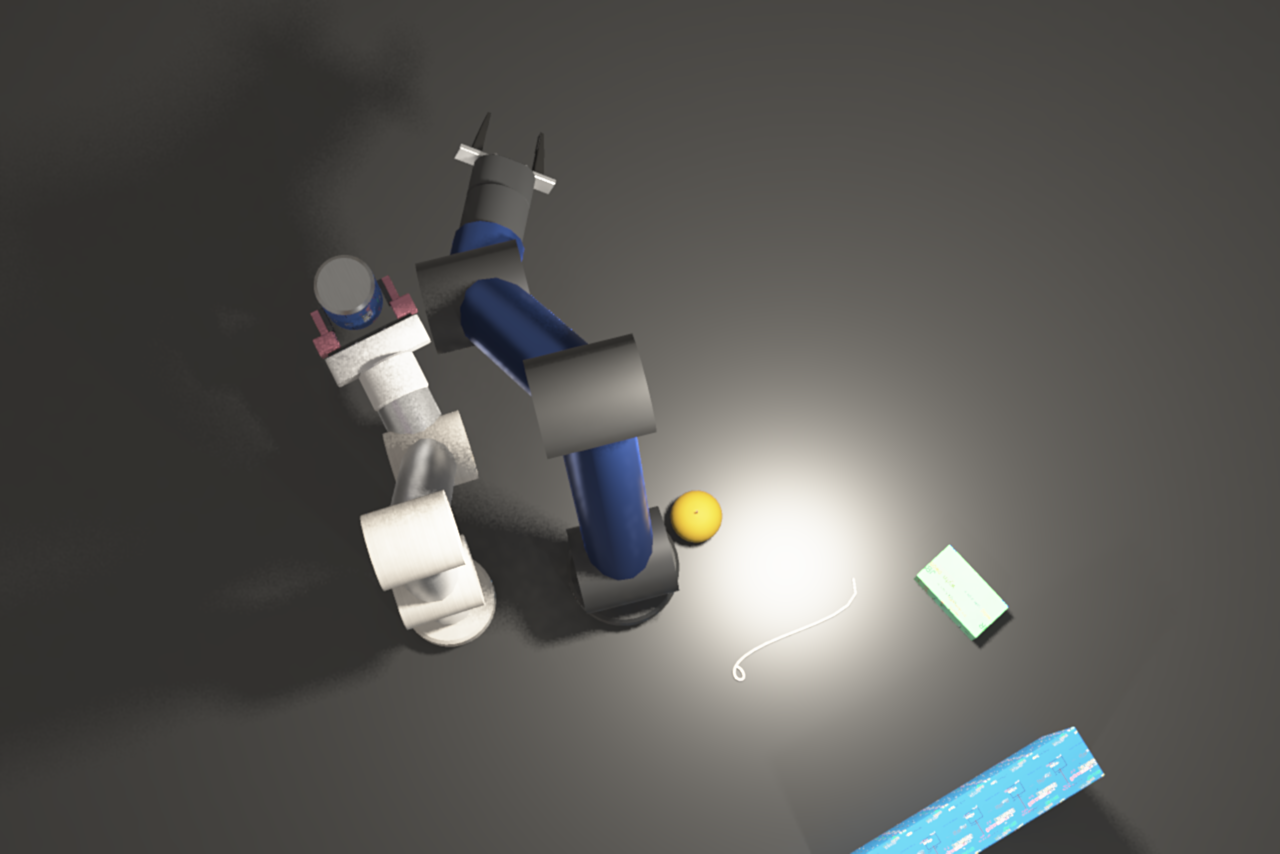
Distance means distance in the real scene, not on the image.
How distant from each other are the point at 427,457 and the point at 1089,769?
0.769 metres

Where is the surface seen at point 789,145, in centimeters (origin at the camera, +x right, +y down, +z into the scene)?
(17.9, -33.8, 261.3)

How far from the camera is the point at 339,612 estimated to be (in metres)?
2.507

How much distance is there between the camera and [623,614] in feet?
8.102

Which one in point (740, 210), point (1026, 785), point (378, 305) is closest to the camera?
point (1026, 785)

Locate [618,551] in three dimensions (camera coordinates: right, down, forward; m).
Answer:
(-0.023, 0.132, 2.306)

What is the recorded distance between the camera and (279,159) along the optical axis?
8.572 ft

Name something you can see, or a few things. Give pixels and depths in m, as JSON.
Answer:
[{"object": "can", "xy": [348, 292], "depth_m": 2.361}]

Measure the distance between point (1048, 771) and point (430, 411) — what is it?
30.15 inches

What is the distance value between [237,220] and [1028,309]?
3.100 ft

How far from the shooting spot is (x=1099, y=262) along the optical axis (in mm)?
2583

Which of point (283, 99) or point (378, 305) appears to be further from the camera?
point (283, 99)

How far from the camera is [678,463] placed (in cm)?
253.8

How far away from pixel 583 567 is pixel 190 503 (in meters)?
0.492

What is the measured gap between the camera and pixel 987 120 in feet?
8.588

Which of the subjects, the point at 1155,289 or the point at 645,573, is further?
the point at 1155,289

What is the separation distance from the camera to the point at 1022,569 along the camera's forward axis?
8.242ft

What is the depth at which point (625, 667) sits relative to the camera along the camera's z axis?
2.493 meters
